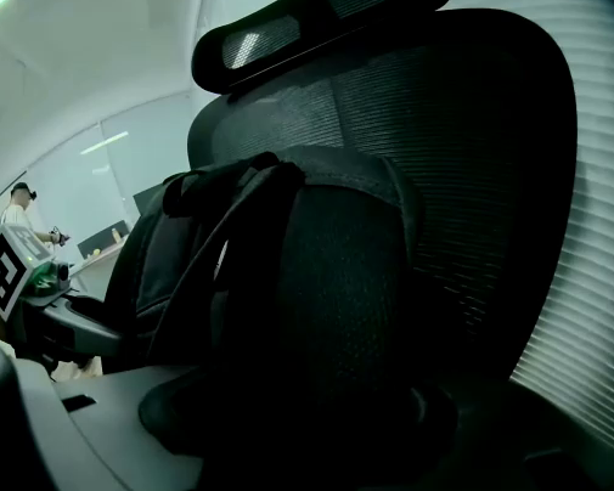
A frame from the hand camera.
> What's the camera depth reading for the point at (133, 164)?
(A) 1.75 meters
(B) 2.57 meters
(A)
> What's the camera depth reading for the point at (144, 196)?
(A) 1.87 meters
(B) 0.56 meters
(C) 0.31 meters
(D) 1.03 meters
(A)
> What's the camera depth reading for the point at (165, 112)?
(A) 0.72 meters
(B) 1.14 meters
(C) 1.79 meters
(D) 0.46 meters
(C)
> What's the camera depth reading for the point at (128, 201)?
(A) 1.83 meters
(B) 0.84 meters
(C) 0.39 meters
(A)
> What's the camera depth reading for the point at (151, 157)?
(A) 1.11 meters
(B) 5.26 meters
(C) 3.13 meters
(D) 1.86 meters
(D)
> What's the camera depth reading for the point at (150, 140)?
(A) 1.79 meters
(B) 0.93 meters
(A)
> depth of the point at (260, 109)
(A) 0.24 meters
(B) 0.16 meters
(A)
